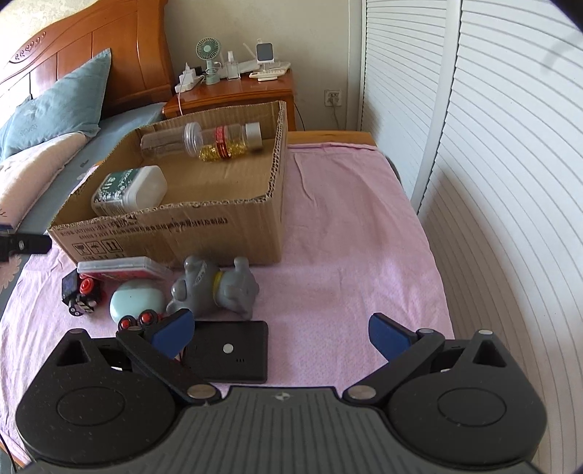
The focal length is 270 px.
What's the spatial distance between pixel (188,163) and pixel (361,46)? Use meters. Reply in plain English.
The actual distance between pixel (188,163) and pixel (361,46) is close to 1.071 m.

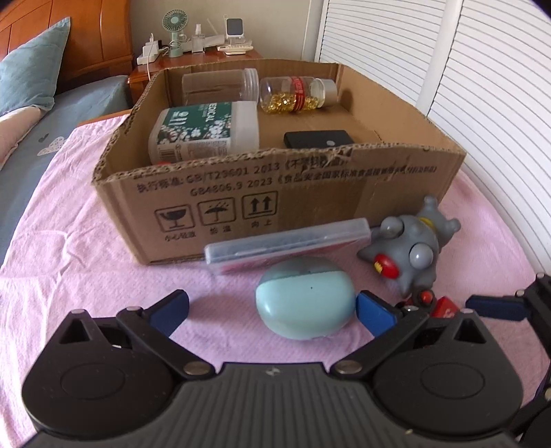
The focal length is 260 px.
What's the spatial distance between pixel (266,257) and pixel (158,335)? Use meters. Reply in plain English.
The actual distance between pixel (266,257) and pixel (158,335) is close to 0.067 m.

